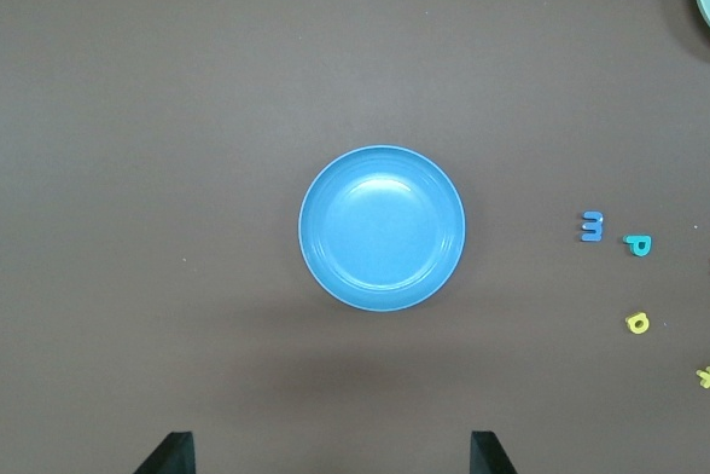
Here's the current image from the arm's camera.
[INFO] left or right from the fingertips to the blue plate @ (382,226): right
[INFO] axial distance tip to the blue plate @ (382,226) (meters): 0.416
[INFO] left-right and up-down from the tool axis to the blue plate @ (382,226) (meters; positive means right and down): [0.032, -0.073]
